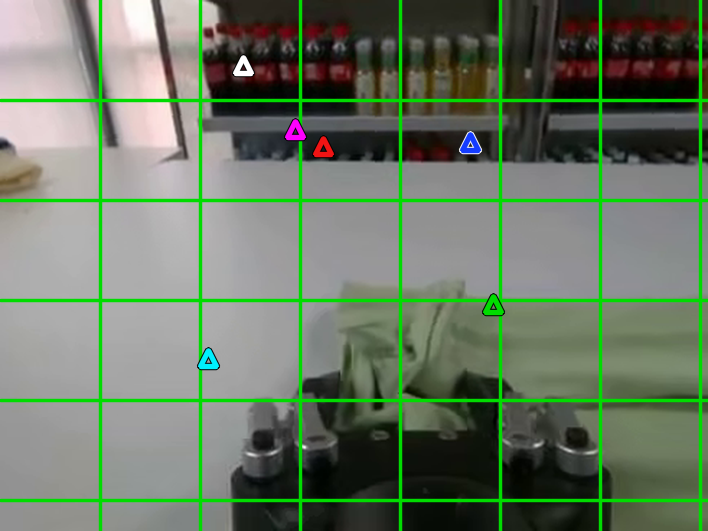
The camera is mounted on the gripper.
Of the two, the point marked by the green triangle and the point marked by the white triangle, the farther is the point marked by the white triangle.
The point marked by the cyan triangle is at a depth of 1 ft.
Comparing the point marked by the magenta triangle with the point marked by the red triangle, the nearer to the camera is the point marked by the magenta triangle.
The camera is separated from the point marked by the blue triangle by 5 ft.
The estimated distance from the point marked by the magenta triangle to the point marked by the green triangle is 4 ft.
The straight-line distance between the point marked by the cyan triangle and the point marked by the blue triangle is 5 ft.
